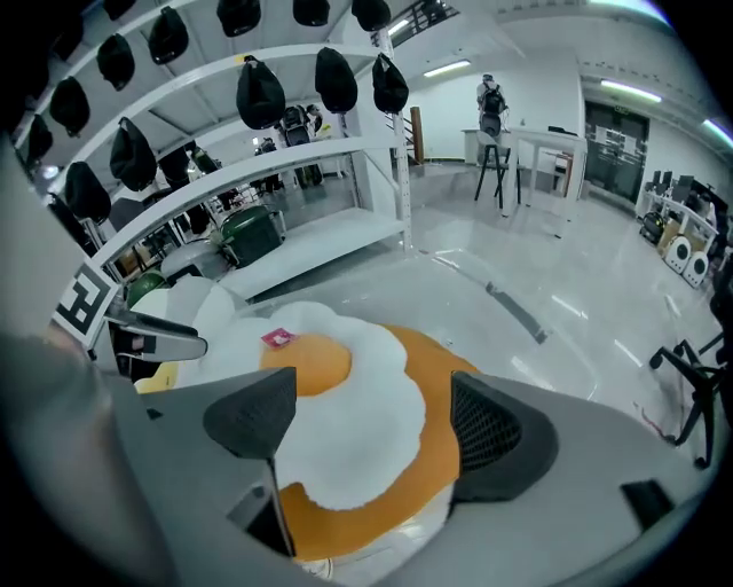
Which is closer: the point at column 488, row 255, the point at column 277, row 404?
point at column 277, row 404
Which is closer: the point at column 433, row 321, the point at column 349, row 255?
point at column 433, row 321
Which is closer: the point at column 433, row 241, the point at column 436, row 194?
point at column 433, row 241
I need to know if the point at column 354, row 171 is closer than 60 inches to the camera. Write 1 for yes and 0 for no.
1
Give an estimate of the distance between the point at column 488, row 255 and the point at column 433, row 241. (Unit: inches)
13.7
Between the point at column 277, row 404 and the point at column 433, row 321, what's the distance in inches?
23.4
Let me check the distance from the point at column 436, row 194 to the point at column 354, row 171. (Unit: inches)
39.5
